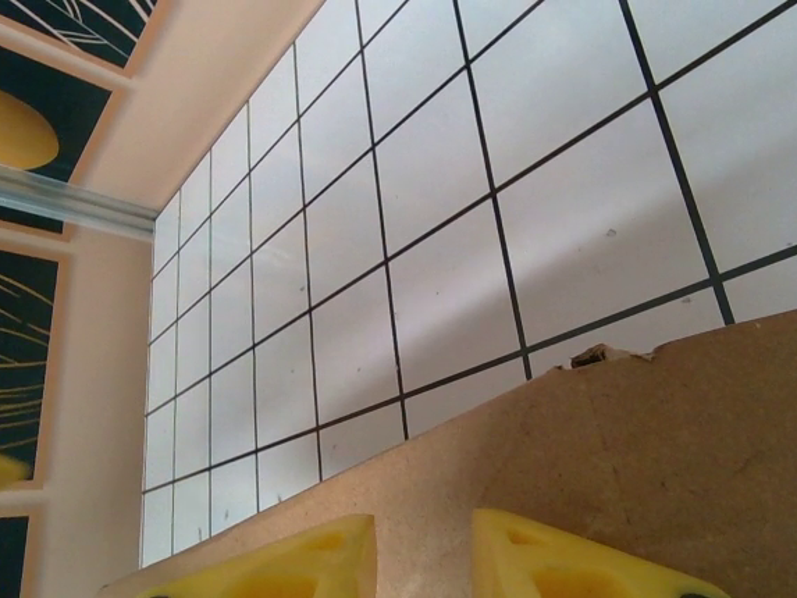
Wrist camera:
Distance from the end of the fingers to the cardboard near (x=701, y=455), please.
1.8 inches.
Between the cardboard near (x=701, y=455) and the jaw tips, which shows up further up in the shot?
The cardboard near (x=701, y=455).
